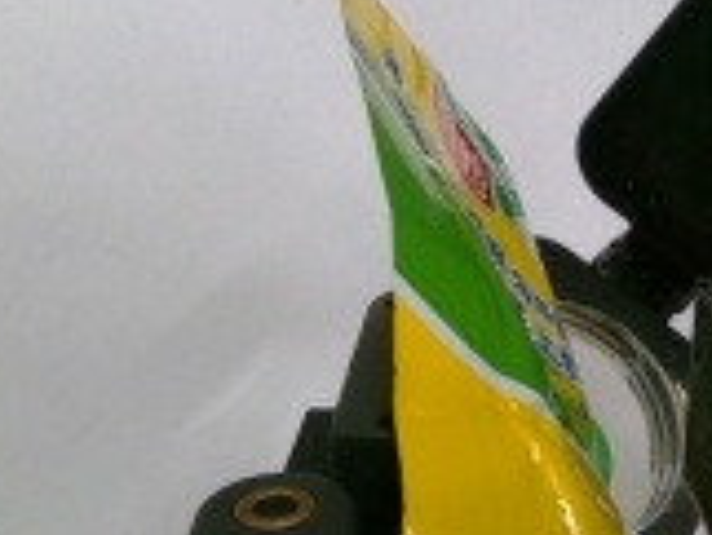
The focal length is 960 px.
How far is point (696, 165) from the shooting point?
0.202m

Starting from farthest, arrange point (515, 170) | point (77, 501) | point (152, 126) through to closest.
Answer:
point (515, 170), point (152, 126), point (77, 501)

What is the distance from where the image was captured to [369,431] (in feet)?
0.286

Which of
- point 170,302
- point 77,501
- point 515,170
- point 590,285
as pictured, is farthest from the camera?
point 515,170

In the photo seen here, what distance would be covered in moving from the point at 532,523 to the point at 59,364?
0.206m

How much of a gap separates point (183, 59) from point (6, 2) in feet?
0.173

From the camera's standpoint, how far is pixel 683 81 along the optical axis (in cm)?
19.2

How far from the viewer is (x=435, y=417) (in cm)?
8.8

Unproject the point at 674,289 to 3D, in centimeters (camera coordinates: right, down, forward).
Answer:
(7.7, 0.5, 22.6)

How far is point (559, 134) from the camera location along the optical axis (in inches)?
13.70

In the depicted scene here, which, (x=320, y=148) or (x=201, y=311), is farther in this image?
(x=320, y=148)

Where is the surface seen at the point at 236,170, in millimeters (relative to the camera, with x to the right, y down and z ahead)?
(-35, -29, 306)

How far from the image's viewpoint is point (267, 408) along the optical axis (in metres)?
0.275

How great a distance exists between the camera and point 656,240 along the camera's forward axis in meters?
0.220

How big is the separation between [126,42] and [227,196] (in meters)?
0.060

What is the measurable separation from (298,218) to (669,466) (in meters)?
0.142

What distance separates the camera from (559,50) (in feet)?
1.201

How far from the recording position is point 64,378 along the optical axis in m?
0.265

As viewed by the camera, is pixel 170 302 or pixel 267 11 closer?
pixel 170 302

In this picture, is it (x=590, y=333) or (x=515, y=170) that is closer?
(x=590, y=333)

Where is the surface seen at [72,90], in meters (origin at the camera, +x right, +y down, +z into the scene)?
(-0.082, -0.052, 0.303)

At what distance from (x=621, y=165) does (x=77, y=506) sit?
0.159 metres

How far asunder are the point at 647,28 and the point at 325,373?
207mm
